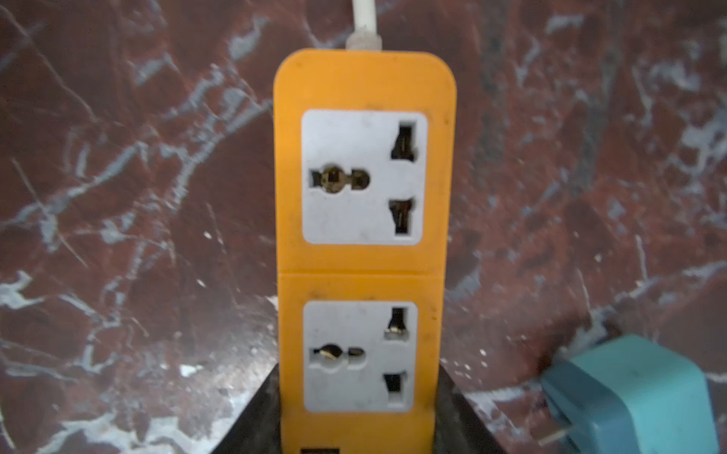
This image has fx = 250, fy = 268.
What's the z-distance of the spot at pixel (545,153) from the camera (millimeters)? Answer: The depth is 104 millimeters.
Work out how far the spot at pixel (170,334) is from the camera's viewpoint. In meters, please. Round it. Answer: Around 0.11 meters.
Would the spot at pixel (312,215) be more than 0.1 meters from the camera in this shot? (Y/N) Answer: N
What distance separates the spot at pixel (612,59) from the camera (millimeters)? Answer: Roughly 100 millimeters.
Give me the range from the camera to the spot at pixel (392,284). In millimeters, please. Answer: Approximately 75 millimeters.
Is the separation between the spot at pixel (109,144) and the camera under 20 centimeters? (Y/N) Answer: Y
